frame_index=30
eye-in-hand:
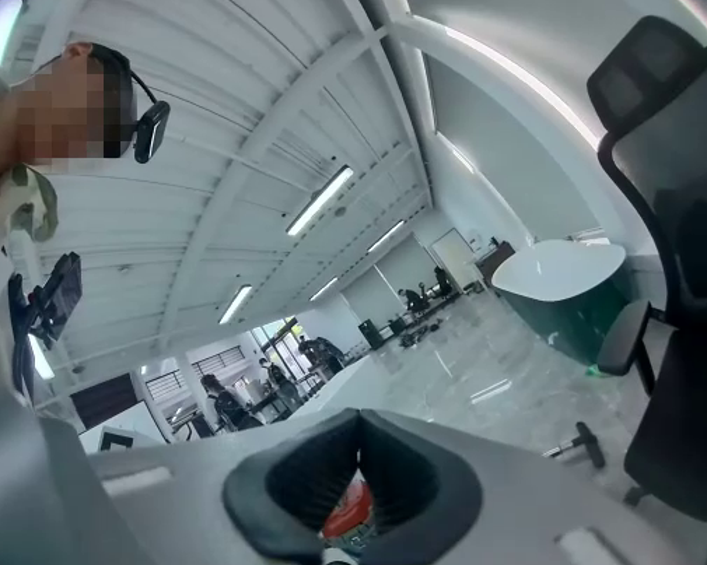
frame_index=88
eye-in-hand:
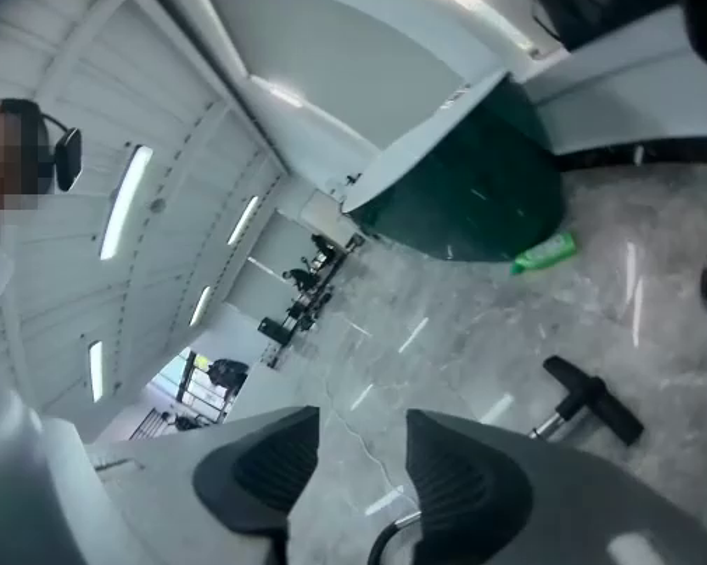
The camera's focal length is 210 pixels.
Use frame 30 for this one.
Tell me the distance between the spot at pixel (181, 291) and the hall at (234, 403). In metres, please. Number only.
1.70
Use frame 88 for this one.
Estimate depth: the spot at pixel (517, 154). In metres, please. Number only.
0.43
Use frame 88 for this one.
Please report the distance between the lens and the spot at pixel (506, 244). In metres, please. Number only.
0.64
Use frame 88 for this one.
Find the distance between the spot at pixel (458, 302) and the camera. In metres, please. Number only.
0.84
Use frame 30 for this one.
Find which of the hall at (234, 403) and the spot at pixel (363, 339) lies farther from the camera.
spot at pixel (363, 339)
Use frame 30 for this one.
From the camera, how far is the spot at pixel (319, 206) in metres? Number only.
2.75
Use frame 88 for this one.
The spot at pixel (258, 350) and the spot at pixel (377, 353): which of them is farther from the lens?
spot at pixel (258, 350)
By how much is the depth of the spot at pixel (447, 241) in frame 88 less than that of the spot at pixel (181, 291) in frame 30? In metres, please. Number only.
1.62
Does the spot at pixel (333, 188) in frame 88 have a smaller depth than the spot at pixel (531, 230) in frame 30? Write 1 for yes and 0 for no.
0
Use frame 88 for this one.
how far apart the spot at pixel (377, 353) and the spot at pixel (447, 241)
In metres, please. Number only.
0.73
